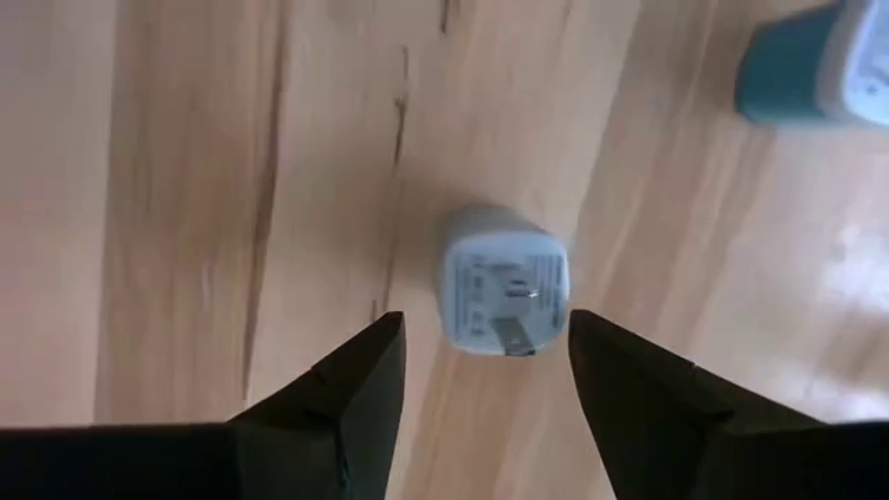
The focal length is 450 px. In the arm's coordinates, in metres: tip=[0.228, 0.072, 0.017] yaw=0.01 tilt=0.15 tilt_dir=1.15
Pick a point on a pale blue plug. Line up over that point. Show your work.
Pale blue plug: pixel (506, 282)
Spot straight below the gripper: (499, 328)
Offset right in the image ~ 0.001 m
Offset up in the image ~ 0.012 m
Image right, in the arm's axes = (cos(yaw), sin(yaw)) = (cos(0.01), sin(0.01)) = (1.000, 0.010)
Image up, in the arm's axes = (-sin(yaw), cos(yaw)) = (-0.010, 1.000)
Move = offset right * image right + offset up * image up = 0.001 * (1.000, 0.010) + 0.012 * (-0.010, 1.000) = (0.001, 0.012) m
Target = tip + move = (0.228, 0.072) + (0.001, 0.012) = (0.229, 0.084) m
Distance to move = sqrt(0.001**2 + 0.012**2) = 0.012 m
Lined up before the move (within 0.02 m)? 0.012 < 0.02, so yes
